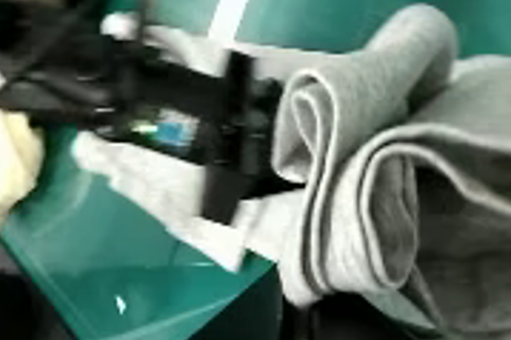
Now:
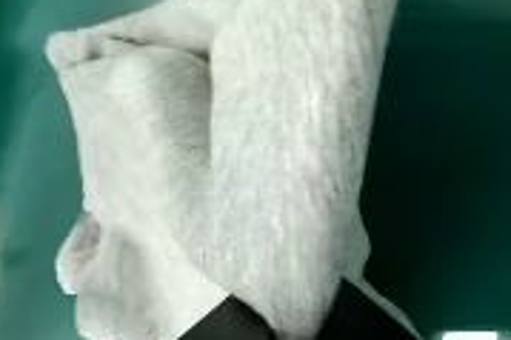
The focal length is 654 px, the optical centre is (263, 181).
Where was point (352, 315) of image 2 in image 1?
on the gripper
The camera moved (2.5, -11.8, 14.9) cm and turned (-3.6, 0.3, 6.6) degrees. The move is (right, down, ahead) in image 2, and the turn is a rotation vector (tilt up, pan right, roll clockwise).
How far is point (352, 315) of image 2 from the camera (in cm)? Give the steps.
Match in image 1: it moves with the camera, so can't triangulate
Depth: about 12.9 cm
